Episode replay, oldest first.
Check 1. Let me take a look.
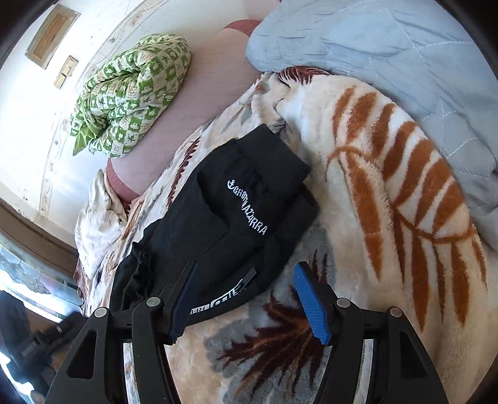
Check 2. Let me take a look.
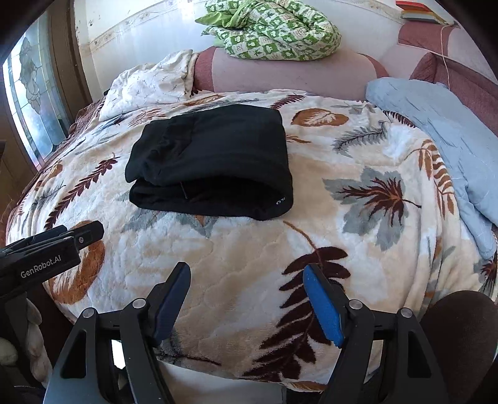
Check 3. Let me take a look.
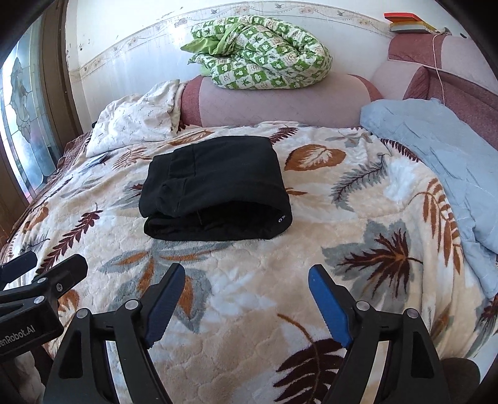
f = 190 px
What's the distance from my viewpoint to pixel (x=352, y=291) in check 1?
approx. 9.6cm
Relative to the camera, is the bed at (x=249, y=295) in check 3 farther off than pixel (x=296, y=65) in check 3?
no
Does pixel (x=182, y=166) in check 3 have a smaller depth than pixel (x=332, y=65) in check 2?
yes
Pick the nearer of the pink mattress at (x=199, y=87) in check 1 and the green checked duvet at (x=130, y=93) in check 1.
the green checked duvet
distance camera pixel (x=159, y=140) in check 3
approx. 53.4cm
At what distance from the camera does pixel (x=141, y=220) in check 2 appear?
approx. 18.9cm
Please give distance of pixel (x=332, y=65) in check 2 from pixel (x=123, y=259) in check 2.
approx. 76.3cm
